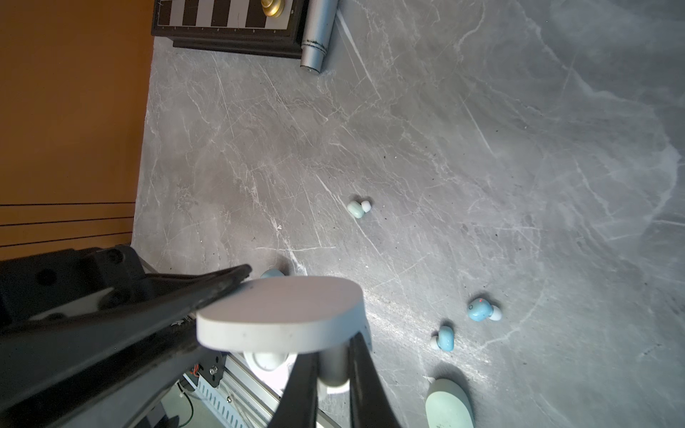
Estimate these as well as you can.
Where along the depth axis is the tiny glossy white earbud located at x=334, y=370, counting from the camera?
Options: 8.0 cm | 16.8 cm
8.0 cm

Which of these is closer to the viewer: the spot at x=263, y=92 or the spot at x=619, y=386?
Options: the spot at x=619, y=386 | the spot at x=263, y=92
the spot at x=619, y=386

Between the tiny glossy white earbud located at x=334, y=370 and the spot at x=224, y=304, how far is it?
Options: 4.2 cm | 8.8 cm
4.2 cm

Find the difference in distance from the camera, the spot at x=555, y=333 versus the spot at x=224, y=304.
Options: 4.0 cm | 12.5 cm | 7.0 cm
12.5 cm

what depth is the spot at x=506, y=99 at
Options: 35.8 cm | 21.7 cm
21.7 cm

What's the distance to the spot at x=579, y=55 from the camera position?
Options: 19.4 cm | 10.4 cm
19.4 cm

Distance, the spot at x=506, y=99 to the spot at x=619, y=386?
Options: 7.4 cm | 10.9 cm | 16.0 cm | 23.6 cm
23.6 cm

